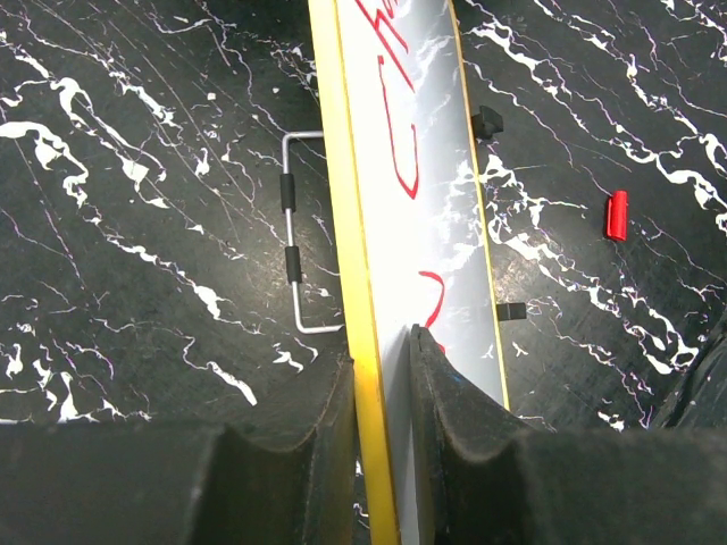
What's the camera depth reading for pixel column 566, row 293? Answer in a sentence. The range from the camera to pixel column 566, row 293 is 0.399 meters.
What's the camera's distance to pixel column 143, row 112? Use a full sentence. The distance between the camera and pixel column 143, row 112 comes out to 0.375 meters.
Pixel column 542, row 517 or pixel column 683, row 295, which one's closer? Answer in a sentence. Looking at pixel column 683, row 295 and pixel column 542, row 517, the camera sits closer to pixel column 542, row 517.
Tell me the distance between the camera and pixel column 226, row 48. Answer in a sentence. The camera sees pixel column 226, row 48 at a depth of 0.386 meters.
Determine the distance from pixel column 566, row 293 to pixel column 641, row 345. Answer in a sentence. Pixel column 641, row 345 lies at a distance from pixel column 566, row 293 of about 0.081 meters.
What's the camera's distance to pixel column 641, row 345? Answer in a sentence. Looking through the camera, pixel column 641, row 345 is about 0.402 meters away.
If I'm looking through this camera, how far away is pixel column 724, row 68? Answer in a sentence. Judging by eye, pixel column 724, row 68 is 0.433 meters from the camera.
